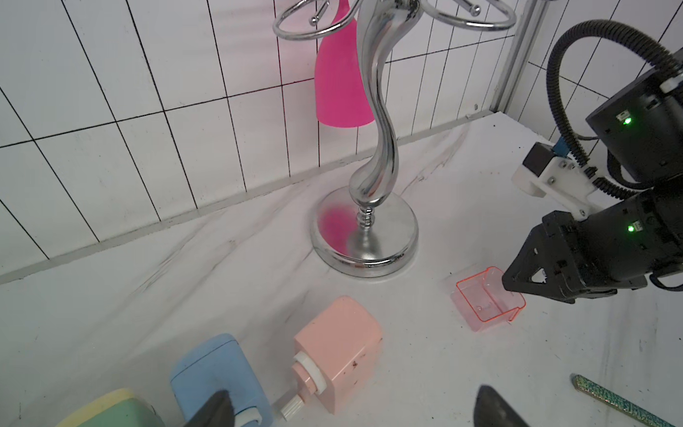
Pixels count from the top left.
> How far are the surface at column 351, row 138 and the surface at column 609, row 344 from each other? Answer in centimetres.
43.4 cm
> Need depth of the surface at column 37, row 89 from the camera. Answer in centimetres.
32.1 cm
> What is the direct line distance between the surface at column 561, row 311 and the surface at column 77, row 75? Answer in centimetres.
57.5 cm
> So how far away from us is the surface at column 609, row 344 in this picture? Answer in centimetres.
36.3 cm
> Please report the distance between the lens and the surface at column 561, row 311. Answer in centimetres.
38.9 cm
> I'm checking: the surface at column 351, row 138 further than 35 cm from the camera? True or false?
true
> what depth is the surface at column 77, row 75 at
Answer in centimetres.
33.1 cm
> The surface at column 166, row 317 — depth? Answer in centimetres.
35.6 cm
